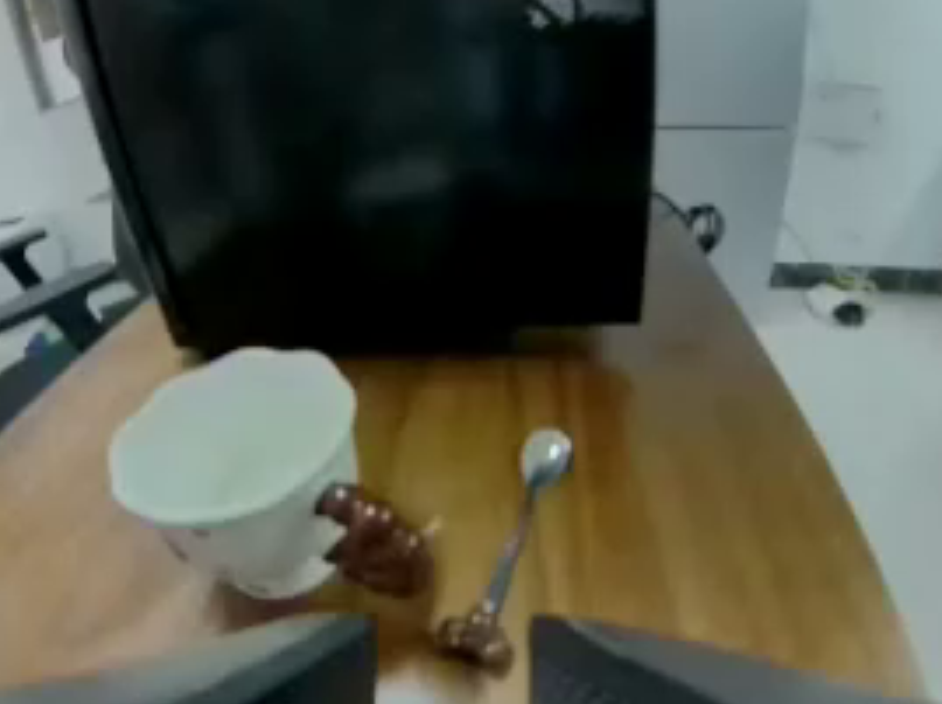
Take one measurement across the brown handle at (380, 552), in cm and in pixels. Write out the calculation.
Real span ~ 4.9 cm
Edge pixels: (321, 499), (418, 586)
Span in pixels = sqrt((418 - 321)**2 + (586 - 499)**2) = 130 px
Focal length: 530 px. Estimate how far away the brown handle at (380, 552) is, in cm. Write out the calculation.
Depth = focal length * real span / span in pixels = 530 * 4.9 / 130 = 20.0 cm
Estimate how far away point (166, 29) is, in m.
0.269
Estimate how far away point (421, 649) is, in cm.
20.8
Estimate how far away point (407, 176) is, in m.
0.313
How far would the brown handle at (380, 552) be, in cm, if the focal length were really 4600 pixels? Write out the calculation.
Depth = focal length * real span / span in pixels = 4600 * 4.9 / 130 = 173.4 cm
